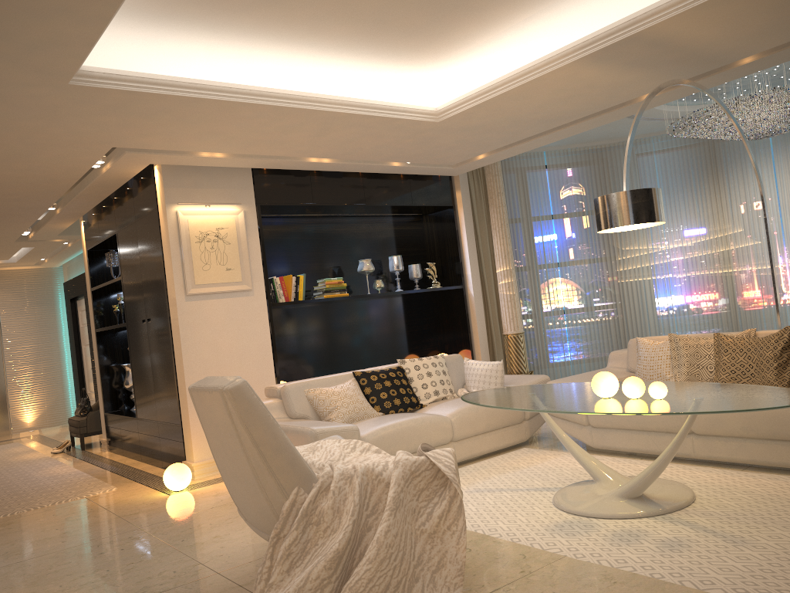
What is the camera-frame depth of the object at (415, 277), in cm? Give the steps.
Edge pixels: (414, 264), (417, 289)
Actual size parallel to the image plane ≈ 28.9 cm
Apparent size = √((417 − 414)² + (289 − 264)²) = 25 px
Focal length ≈ 680 px
Distance from the camera = focal length × actual size ÷ apparent size = 680 × 28.9 ÷ 25 = 786.1 cm
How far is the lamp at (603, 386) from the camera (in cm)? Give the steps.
Edge pixels: (590, 384), (619, 384)
Actual size parallel to the image plane ≈ 15.5 cm
Apparent size = 619 − 590 = 29 px
Distance from the camera = focal length × actual size ÷ apparent size = 680 × 15.5 ÷ 29 = 363.4 cm
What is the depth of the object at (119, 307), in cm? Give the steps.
Edge pixels: (117, 293), (119, 323)
Actual size parallel to the image plane ≈ 33.9 cm
Apparent size = √((119 − 117)² + (323 − 293)²) = 30 px
Distance from the camera = focal length × actual size ÷ apparent size = 680 × 33.9 ÷ 30 = 768.4 cm
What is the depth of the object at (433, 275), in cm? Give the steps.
Edge pixels: (429, 262), (435, 288)
Actual size parallel to the image plane ≈ 29.8 cm
Apparent size = √((435 − 429)² + (288 − 262)²) = 27 px
Distance from the camera = focal length × actual size ÷ apparent size = 680 × 29.8 ÷ 27 = 750.5 cm
